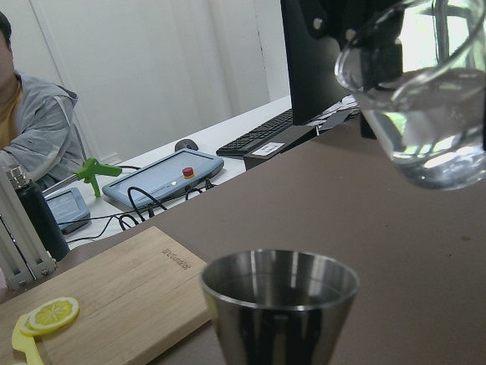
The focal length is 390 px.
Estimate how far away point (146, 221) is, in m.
0.695
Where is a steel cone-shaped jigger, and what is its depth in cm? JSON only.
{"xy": [292, 318], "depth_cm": 11.7}
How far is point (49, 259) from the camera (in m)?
0.594
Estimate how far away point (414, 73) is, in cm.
14.9
